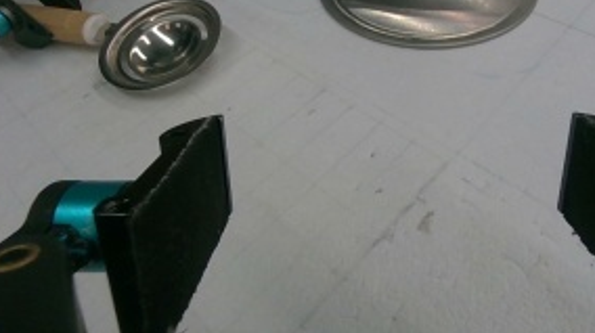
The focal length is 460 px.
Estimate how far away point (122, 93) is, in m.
0.26
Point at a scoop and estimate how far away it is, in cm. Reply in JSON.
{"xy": [160, 42], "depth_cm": 26.8}
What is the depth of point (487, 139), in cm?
21.8
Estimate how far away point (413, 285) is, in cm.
17.3
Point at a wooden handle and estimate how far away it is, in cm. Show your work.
Position in the image: (78, 26)
Endpoints: (62, 41), (66, 8)
Size in the image = √((66 - 62)² + (41 - 8)²) = 33 px
True size ≈ 2.1 cm
Distance from the camera = focal length · true size / size in the image = 460 · 2.1 / 33 = 29.3 cm
